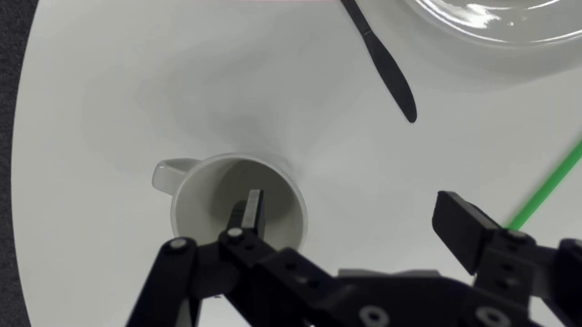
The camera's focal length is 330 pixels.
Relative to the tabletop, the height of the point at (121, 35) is 0.0 centimeters.
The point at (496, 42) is 1.6 centimeters above the tabletop.
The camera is 30.6 centimeters above the tabletop.
